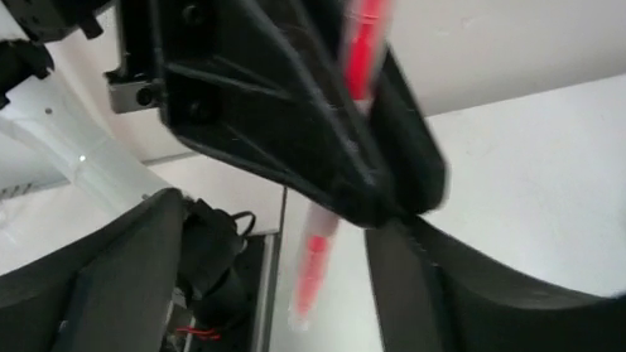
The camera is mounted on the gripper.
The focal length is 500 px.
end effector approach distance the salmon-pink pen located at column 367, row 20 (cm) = 1.1
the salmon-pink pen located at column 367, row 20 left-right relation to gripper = right
